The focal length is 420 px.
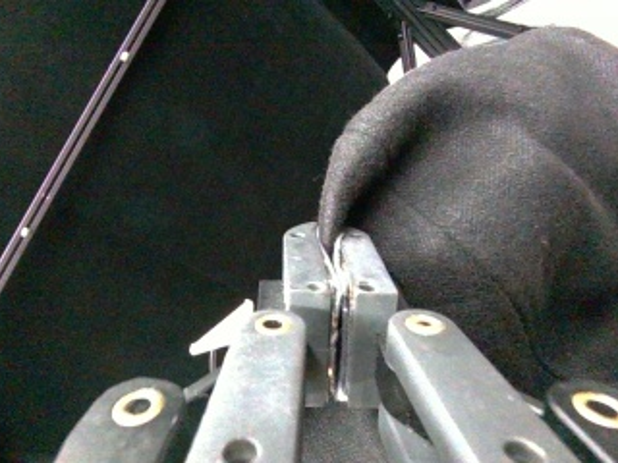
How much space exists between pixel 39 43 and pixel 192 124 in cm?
44.2

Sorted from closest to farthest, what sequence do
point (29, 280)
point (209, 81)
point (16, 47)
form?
point (16, 47) → point (29, 280) → point (209, 81)

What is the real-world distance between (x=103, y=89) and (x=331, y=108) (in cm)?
76.3

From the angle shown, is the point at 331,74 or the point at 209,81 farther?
the point at 331,74

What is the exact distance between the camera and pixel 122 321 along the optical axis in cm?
127.5

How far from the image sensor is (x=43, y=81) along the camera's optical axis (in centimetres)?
106.0

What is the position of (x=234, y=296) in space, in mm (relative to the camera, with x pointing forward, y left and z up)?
(1450, 261, -225)

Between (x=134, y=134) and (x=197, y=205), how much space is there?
28.7cm

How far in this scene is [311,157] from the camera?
1.516m

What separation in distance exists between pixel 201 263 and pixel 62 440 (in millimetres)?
691

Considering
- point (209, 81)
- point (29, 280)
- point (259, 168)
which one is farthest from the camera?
point (259, 168)

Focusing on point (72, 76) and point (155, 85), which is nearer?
point (72, 76)

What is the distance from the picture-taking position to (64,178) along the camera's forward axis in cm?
111.1

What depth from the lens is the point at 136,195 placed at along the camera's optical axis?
4.047 ft

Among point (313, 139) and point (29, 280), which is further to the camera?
point (313, 139)

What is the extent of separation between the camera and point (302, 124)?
1476mm

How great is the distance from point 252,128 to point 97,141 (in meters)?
0.479

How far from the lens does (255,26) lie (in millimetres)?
1338

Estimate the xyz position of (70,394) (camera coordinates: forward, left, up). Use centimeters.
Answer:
(123.8, 73.1, -50.0)

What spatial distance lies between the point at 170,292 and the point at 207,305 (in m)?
0.137

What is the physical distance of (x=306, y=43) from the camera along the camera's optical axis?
4.712ft

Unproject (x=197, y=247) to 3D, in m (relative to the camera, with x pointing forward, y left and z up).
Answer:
(1.356, 0.365, -0.054)

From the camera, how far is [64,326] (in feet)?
3.916
